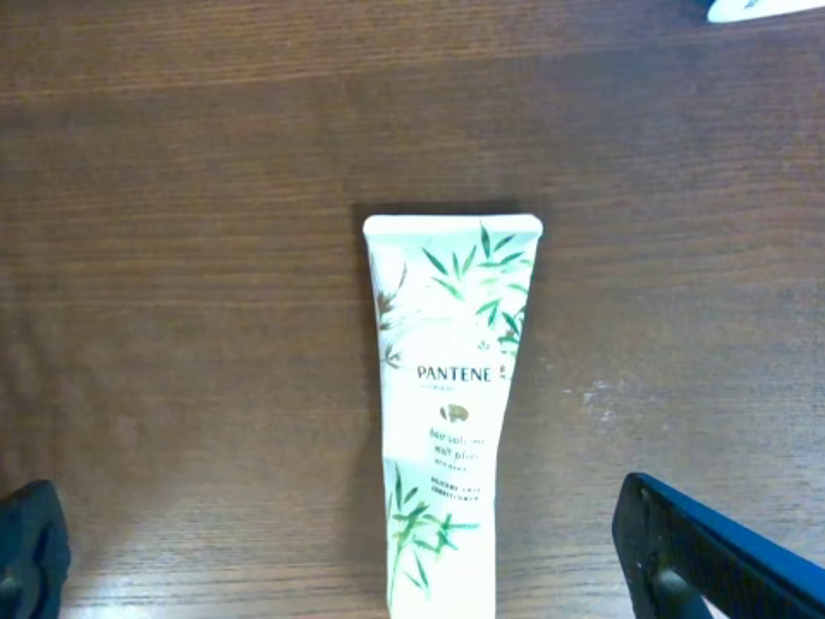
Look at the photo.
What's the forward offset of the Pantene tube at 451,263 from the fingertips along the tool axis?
15.3 centimeters.
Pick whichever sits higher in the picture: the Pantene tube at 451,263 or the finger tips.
The Pantene tube at 451,263.
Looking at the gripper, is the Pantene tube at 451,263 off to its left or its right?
Right.
